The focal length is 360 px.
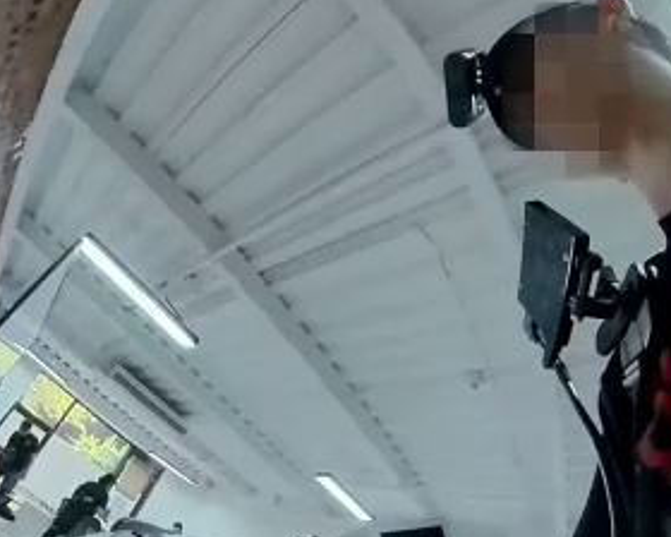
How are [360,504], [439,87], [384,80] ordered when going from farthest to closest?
[360,504] → [384,80] → [439,87]

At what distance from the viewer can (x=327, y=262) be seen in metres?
2.37

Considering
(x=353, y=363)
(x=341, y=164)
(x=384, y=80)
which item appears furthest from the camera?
(x=353, y=363)

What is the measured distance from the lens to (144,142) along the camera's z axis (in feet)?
6.79

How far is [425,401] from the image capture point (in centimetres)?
289.9

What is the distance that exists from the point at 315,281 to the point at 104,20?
2016mm

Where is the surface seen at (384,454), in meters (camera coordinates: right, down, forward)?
(0.548, 1.659, 3.239)

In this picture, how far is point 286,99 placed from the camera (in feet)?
5.90

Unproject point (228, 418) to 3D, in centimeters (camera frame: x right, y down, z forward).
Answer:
(-111.8, 168.9, 375.7)

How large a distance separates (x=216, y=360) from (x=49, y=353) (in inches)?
97.79

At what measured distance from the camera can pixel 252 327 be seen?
2.87m

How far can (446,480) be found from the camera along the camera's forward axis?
3484mm

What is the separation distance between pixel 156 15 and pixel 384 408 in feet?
10.38

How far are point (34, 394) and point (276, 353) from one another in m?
3.24

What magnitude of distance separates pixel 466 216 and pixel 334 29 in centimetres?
105.0

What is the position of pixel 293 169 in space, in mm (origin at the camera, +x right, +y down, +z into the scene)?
(-206, -542, 2033)

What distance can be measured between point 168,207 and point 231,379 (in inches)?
81.60

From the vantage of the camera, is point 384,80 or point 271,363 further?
point 271,363

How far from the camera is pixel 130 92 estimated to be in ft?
6.11

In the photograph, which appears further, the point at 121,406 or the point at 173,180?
the point at 121,406

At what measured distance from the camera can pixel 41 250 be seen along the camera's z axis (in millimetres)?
2702

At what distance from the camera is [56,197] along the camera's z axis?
8.137ft
